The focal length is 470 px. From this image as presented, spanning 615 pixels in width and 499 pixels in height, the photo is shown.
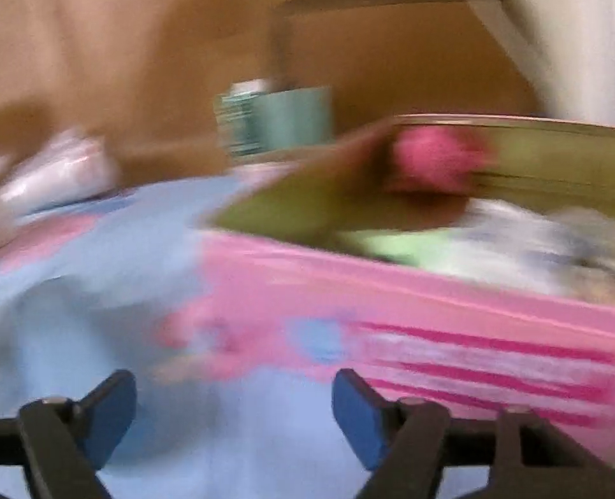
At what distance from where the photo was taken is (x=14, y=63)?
669 millimetres

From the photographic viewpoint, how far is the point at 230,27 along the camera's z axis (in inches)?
24.35

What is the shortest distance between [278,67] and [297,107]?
8.8cm

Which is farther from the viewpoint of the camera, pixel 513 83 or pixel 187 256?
pixel 513 83

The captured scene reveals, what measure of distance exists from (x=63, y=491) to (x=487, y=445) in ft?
0.244

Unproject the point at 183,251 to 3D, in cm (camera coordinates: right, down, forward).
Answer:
(-10.6, 0.2, 40.0)

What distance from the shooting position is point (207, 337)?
27.5cm

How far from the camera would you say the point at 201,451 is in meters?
0.194

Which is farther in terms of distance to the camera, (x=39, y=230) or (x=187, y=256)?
(x=39, y=230)

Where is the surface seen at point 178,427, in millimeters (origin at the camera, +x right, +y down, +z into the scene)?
(-60, 86, 210)

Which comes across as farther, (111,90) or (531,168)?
(111,90)

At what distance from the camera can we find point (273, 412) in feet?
0.706

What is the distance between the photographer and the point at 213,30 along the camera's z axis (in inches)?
24.50

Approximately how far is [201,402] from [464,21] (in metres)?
0.572

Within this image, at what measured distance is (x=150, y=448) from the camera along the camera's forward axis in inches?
7.73

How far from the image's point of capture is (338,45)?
599 millimetres

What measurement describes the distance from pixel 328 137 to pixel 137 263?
1.172 ft
